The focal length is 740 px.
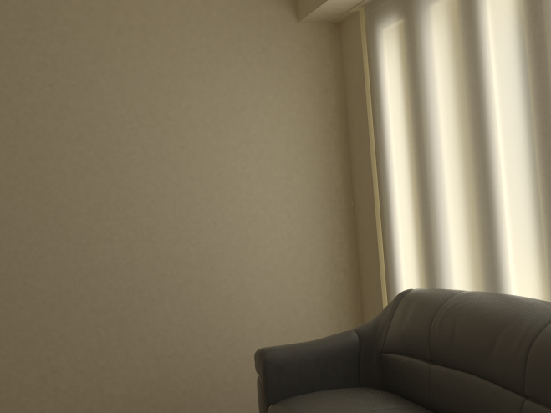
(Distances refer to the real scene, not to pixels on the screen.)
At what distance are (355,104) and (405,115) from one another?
2.43 feet

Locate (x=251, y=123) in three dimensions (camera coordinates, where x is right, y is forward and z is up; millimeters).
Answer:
(-161, 4915, 554)

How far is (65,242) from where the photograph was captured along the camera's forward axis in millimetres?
4555

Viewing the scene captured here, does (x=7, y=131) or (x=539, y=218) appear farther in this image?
(x=7, y=131)

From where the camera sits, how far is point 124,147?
466cm

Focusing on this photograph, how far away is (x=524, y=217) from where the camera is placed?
10.7 ft

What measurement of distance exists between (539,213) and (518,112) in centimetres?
46

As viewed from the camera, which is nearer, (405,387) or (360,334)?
(405,387)

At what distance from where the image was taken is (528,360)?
266 cm

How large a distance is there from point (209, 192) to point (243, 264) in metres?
0.52

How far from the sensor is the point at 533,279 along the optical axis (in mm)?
3253

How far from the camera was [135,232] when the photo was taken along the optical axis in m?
4.68

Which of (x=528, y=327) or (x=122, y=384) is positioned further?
(x=122, y=384)

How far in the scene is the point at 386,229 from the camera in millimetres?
4614

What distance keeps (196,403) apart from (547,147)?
9.15ft

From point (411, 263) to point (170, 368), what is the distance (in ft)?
5.41

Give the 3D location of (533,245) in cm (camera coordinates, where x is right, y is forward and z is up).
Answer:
(113, 324, -17)

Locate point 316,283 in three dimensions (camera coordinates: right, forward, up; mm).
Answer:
(277, 5036, -520)

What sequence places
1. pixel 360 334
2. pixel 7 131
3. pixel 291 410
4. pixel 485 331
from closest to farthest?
pixel 485 331, pixel 291 410, pixel 360 334, pixel 7 131

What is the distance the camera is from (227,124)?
16.0ft

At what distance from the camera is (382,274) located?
15.8 ft

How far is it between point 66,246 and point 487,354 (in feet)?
8.81

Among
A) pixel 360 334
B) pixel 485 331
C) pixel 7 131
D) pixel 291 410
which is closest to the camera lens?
pixel 485 331
